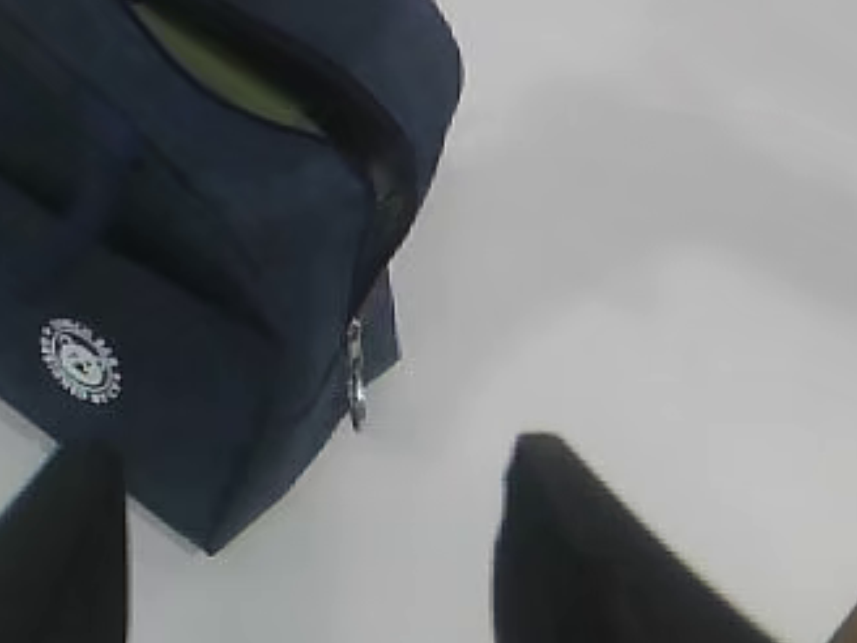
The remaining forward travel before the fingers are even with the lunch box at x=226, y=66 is two hundred seventy-eight millimetres.
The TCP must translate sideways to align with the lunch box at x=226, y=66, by twenty-four millimetres left.
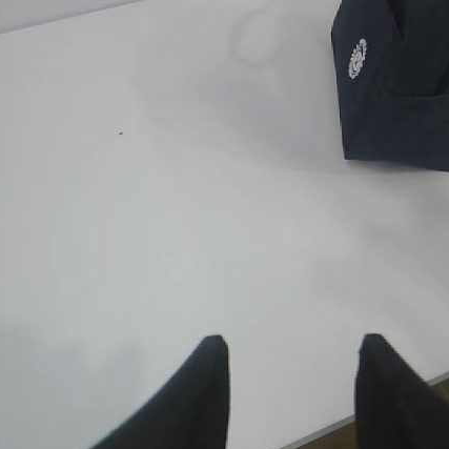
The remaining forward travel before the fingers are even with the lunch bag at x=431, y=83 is three hundred twenty millimetres.
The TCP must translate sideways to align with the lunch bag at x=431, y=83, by one hundred eleven millimetres right.
